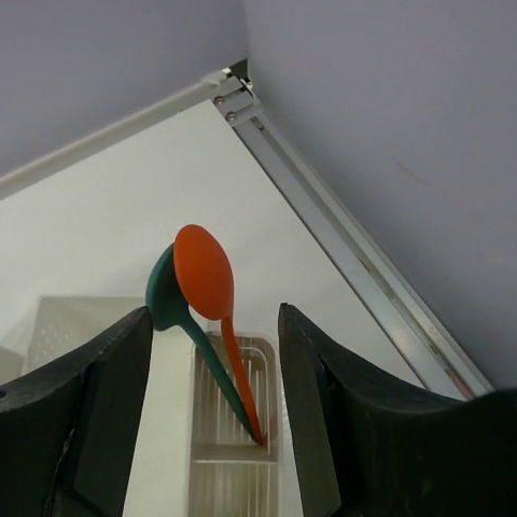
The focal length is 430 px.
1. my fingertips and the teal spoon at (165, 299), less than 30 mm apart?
No
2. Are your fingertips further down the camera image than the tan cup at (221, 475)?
No
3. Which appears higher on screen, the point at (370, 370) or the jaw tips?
The jaw tips
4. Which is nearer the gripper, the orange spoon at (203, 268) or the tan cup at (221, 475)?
The orange spoon
